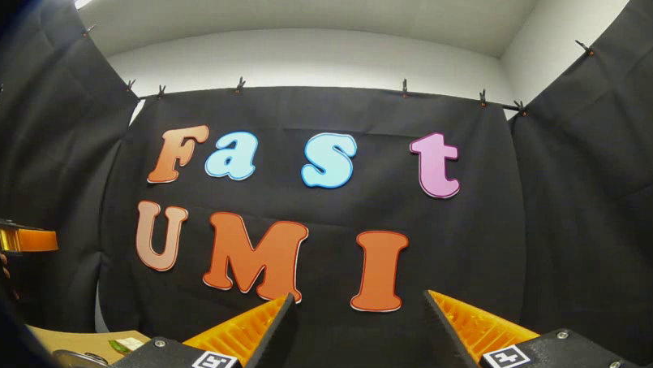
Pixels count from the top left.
Q: how far away is the surface at x=361, y=28 from the surface at x=467, y=11
a. 510.4 cm
b. 125.1 cm
c. 199.9 cm
d. 319.5 cm
A: b
Q: please estimate depth for the surface at x=560, y=217
a. 62.1 cm
b. 117.7 cm
c. 222.8 cm
A: a
Q: Check which of the surface at x=220, y=300 and the surface at x=208, y=3 is farther from the camera.
a. the surface at x=208, y=3
b. the surface at x=220, y=300
A: a
Q: Does the surface at x=361, y=28 lie beyond 200 cm of the camera?
a. Yes
b. No
A: a
